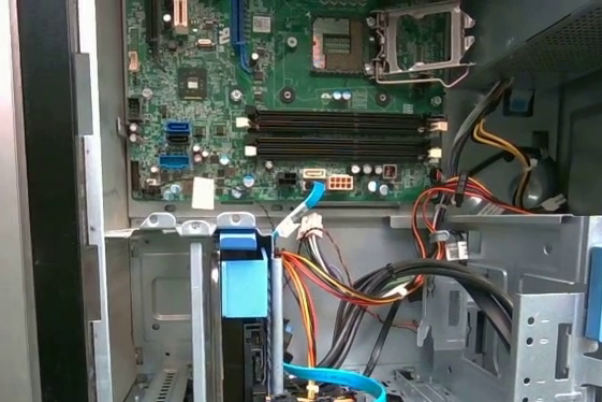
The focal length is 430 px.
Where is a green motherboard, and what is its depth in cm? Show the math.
Position in the image: (209, 61)
Edge pixels: (128, 101), (442, 101)
Apparent size = 442 - 128 = 314 px
Real size ≈ 24.1 cm
Distance = focal length * real size / apparent size = 430 * 24.1 / 314 = 33.0 cm
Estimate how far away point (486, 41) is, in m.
0.292
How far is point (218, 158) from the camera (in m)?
0.320
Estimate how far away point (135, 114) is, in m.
0.308
